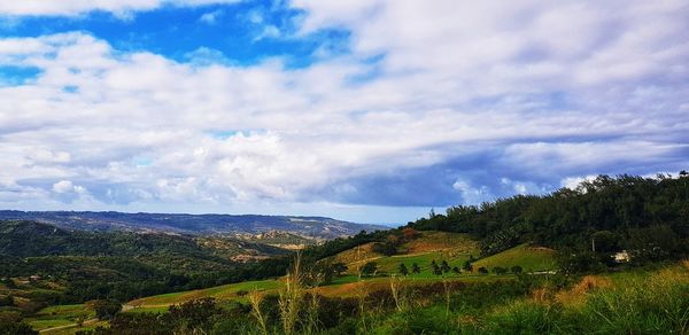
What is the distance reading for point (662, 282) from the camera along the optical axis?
11016 mm

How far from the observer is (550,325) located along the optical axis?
10062mm

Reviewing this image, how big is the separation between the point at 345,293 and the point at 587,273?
1030 inches

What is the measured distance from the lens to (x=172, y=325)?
33125 millimetres

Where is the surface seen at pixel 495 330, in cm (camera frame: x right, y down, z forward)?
(281, 304, 1030)

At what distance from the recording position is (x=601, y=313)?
9617mm

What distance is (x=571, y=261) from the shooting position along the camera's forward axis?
47062 millimetres

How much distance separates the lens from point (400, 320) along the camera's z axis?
11617 mm

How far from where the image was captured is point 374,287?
176 ft

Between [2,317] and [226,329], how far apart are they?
56.5 metres

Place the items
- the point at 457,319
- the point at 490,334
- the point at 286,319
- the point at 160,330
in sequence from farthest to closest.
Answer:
the point at 160,330, the point at 457,319, the point at 490,334, the point at 286,319

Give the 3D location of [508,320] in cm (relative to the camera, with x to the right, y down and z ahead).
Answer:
(306, 287, 1038)

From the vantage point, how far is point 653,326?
338 inches

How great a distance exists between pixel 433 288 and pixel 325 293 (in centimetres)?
2325

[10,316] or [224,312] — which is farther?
[10,316]

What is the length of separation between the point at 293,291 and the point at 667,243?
74972 millimetres

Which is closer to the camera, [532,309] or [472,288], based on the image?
[532,309]

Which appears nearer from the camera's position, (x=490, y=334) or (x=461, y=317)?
(x=490, y=334)

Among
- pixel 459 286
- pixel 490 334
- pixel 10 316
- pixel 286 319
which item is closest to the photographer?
pixel 286 319

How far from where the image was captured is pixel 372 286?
53.6 meters

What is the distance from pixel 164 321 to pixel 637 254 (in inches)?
1951

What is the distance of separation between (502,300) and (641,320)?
1154 cm

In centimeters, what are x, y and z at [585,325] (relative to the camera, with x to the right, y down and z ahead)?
(424, 278, 977)
